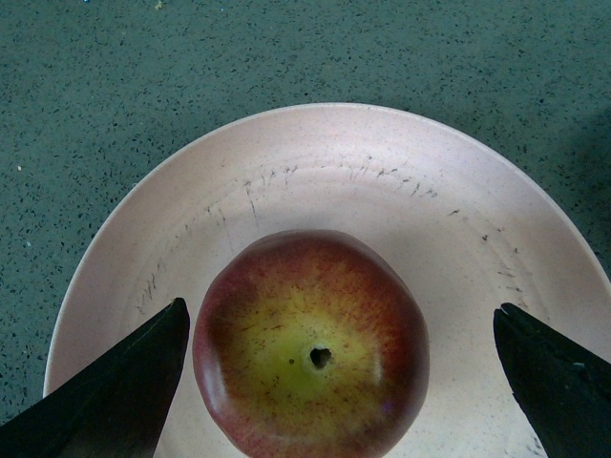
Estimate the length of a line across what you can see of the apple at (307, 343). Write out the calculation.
Actual size ~ 6.8 cm
Edges: (193, 343), (427, 343)
Apparent size = 427 - 193 = 234 px
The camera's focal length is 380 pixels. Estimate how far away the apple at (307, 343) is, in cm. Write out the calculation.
Depth = focal length * actual size / apparent size = 380 * 6.8 / 234 = 11.0 cm
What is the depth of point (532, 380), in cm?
8.6
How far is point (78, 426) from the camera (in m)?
0.06
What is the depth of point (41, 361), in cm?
18.1
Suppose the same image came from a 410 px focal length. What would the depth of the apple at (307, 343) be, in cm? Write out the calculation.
Depth = focal length * actual size / apparent size = 410 * 6.8 / 234 = 11.9 cm
